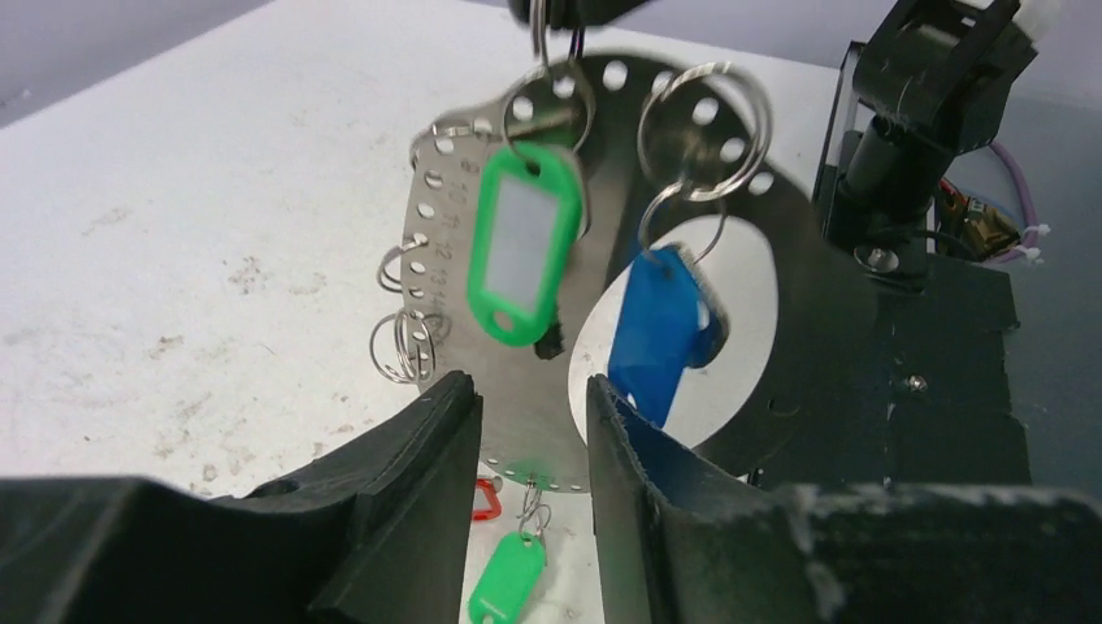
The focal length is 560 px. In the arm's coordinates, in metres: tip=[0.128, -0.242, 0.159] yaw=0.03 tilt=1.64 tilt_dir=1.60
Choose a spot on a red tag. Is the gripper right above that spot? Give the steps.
Red tag: pixel (487, 506)
Going straight down, the gripper lands at: (529, 569)
Offset right in the picture ≈ -0.021 m
Offset up in the picture ≈ 0.034 m
Picture right, in the arm's axes = (cos(yaw), sin(yaw)) = (cos(0.03), sin(0.03)) = (1.000, 0.030)
Picture up, in the arm's axes = (-sin(yaw), cos(yaw)) = (-0.030, 1.000)
Move = offset right × picture right + offset up × picture up = -0.021 × (1.000, 0.030) + 0.034 × (-0.030, 1.000) = (-0.022, 0.033) m
Goal = tip + move = (0.128, -0.242) + (-0.022, 0.033) = (0.106, -0.209) m
Length of the move = √((-0.022)² + 0.033²) = 0.040 m
Lined up (within 0.02 m)? 0.040 ≥ 0.02, so no
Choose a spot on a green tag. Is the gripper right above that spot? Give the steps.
Green tag: pixel (515, 568)
Going straight down, the gripper lands at: (529, 569)
Offset right in the picture ≈ -0.006 m
Offset up in the picture ≈ 0.000 m
Picture right, in the arm's axes = (cos(yaw), sin(yaw)) = (cos(0.03), sin(0.03)) = (1.000, 0.030)
Picture up, in the arm's axes = (-sin(yaw), cos(yaw)) = (-0.030, 1.000)
Move = offset right × picture right + offset up × picture up = -0.006 × (1.000, 0.030) + 0.000 × (-0.030, 1.000) = (-0.006, 0.000) m
Goal = tip + move = (0.128, -0.242) + (-0.006, 0.000) = (0.122, -0.242) m
Length of the move = √((-0.006)² + 0.000²) = 0.006 m
Lined up (within 0.02 m)? 0.006 < 0.02, so yes
